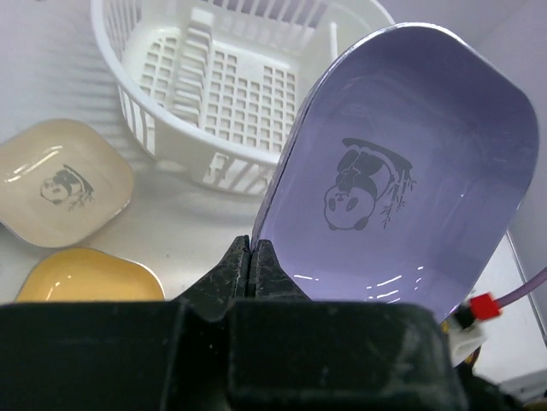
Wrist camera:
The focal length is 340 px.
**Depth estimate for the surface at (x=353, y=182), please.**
175 millimetres

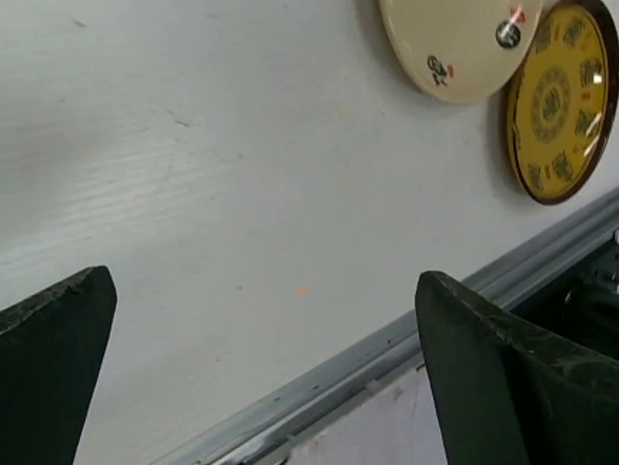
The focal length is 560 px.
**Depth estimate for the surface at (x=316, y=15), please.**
270 millimetres

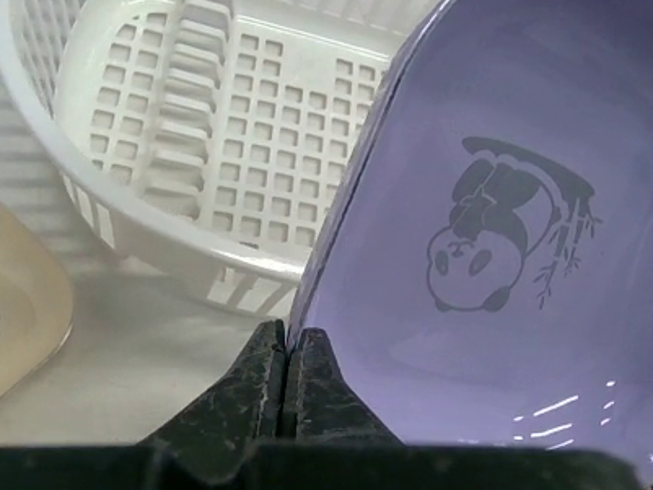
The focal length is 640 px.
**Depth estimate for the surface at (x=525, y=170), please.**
176 millimetres

